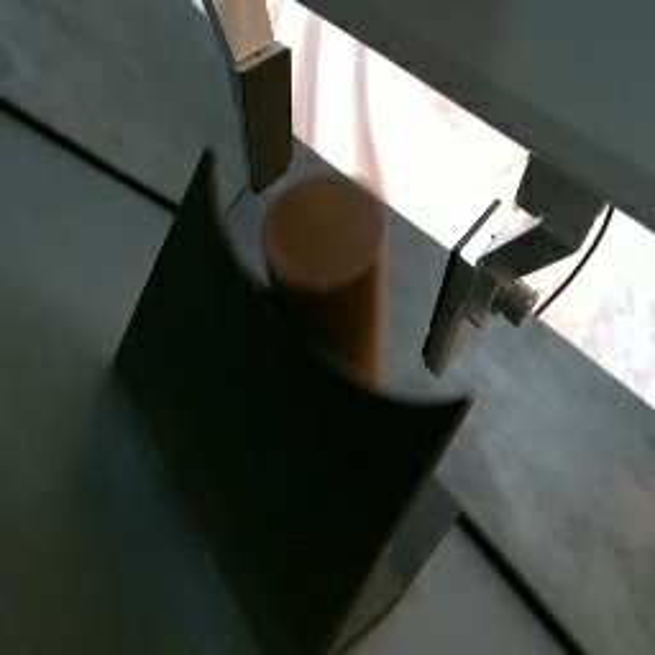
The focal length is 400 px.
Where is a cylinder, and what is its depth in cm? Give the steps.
Position in the image: (323, 239)
Opposite edges: (272, 277), (382, 277)
Size in pixels = 382 - 272 = 110 px
True size ~ 3.4 cm
Distance = focal length * true size / size in pixels = 400 * 3.4 / 110 = 12.4 cm
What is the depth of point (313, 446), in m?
0.112
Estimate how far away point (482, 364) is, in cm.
37.4
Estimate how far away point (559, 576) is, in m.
0.273
